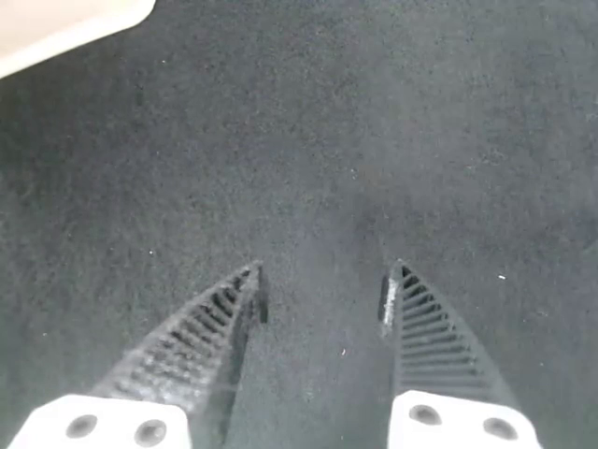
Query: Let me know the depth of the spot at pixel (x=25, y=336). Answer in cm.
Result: Approximately 18.3 cm.
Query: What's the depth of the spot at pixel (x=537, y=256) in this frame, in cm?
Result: Approximately 18.8 cm.
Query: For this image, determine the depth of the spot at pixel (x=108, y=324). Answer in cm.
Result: Approximately 18.3 cm.
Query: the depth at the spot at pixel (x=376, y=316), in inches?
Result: Approximately 7.2 in.
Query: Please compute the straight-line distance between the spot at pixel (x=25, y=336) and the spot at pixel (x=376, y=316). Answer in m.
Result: Approximately 0.151 m.
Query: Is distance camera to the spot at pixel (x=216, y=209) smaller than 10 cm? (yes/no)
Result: No.
